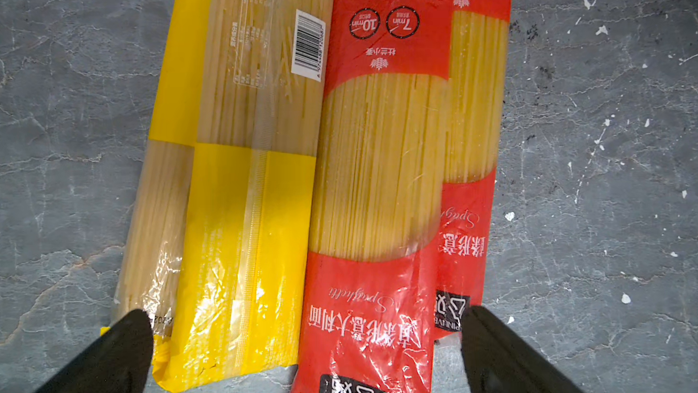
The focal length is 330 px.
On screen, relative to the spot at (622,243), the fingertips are lower.
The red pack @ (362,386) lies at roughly 18.8 centimetres from the camera.
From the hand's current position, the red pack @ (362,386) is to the right.
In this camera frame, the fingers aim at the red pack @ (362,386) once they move down.
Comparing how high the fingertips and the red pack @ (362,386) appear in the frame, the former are higher.
